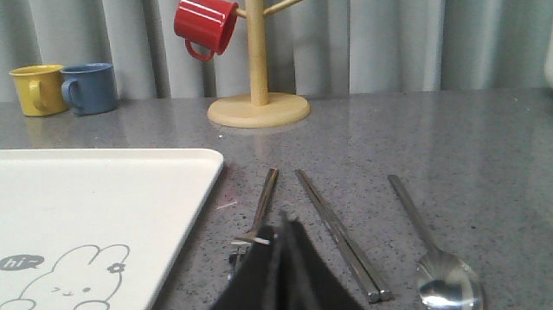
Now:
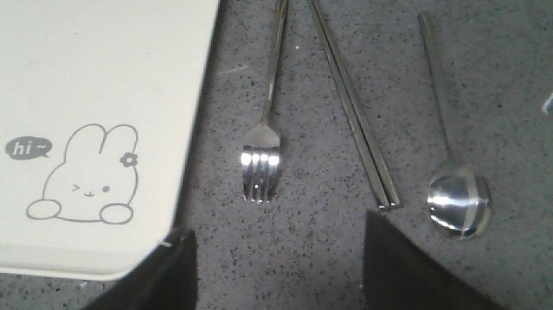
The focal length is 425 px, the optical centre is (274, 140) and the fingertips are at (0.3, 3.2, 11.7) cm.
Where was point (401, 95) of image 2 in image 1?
[381, 222]
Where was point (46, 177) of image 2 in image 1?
[29, 282]
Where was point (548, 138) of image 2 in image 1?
[526, 247]
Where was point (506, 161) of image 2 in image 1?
[491, 264]
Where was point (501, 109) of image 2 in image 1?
[475, 229]
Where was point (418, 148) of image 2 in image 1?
[402, 256]
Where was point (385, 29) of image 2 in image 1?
[361, 185]
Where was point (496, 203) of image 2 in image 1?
[490, 294]
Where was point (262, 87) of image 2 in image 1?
[252, 219]
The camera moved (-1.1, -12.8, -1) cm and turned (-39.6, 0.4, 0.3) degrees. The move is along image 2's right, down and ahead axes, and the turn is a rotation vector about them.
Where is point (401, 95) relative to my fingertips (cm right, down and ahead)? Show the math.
In image 1: (381, 222)
Lens distortion: small
Without the rotation = (381, 222) rotated by (39.6, -0.4, -0.3) degrees = (390, -93)
Shift in y = -93 - 95 = -188 px
Pixels from centre = -93 - 140 = -233 px
Depth = (focal length × move down - pixels from centre × move ahead) / shift = (425 × (-12.8) - (-233) × (-1)) / (-188) = (-5440 - 233) / (-188) = -5673 / (-188) = 30.2 cm
Right of the camera = (x - centre x) × depth / focal length = (401 - 274) × 30.2 / 425 = 9.0 cm
Down from the camera = (y - centre y) × depth / focal length = (95 - 140) × 30.2 / 425 = -3.2 cm
From the fingertips = (right, down, depth) - fingertips = (9.0, -3.2, 30.2) - (0.3, 3.2, 11.7) = (8.7, -6.4, 18.5) cm
Between the fingers? no
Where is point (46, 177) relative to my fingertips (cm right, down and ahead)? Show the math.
In image 1: (29, 282)
Lens distortion: small
Without the rotation = (29, 282) rotated by (39.6, -0.4, -0.3) degrees = (21, -23)
Shift in y = -23 - 177 = -200 px
Pixels from centre = -23 - 140 = -163 px
Depth = (focal length × move down - pixels from centre × move ahead) / shift = (425 × (-12.8) - (-163) × (-1)) / (-200) = (-5440 - 163) / (-200) = -5603 / (-200) = 28.0 cm
Right of the camera ≈ -14.8 cm
Down from the camera ≈ 2.4 cm
From the fingertips = (right, down, depth) - fingertips = (-14.8, 2.4, 28.0) - (0.3, 3.2, 11.7) = (-15.1, -0.8, 16.3) cm
Between the fingers? no
